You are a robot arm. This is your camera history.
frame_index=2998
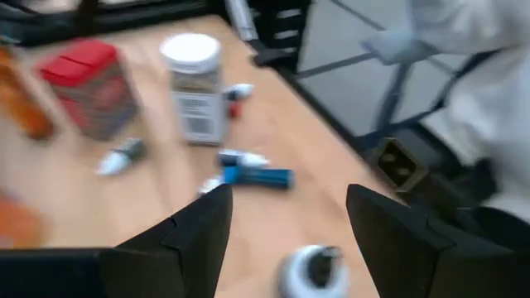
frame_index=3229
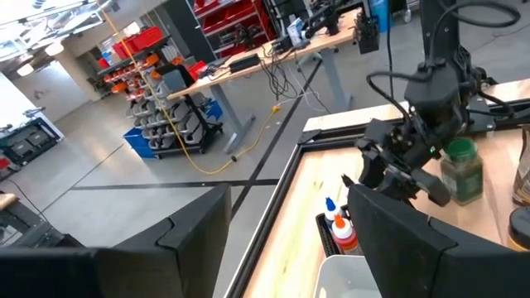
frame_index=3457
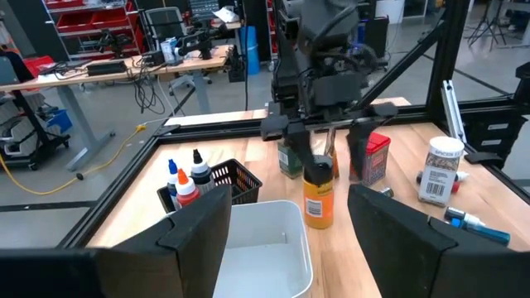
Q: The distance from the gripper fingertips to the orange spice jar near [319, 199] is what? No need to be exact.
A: Distance from the claw tips to the orange spice jar near [319, 199] is estimated at 29 centimetres.
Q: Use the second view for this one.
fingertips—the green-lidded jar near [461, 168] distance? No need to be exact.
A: The green-lidded jar near [461, 168] sits 41 centimetres from the gripper's fingertips.
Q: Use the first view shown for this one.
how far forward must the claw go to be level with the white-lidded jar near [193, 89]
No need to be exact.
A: In the gripper's forward direction, the gap from the tips to the white-lidded jar near [193, 89] measures 14 centimetres.
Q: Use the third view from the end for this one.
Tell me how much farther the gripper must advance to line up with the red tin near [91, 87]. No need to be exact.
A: The axial distance from the jaws to the red tin near [91, 87] is 16 centimetres.
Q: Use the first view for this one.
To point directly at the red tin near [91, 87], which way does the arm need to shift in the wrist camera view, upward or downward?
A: In my own camera frame, to point at the red tin near [91, 87] I have to go up.
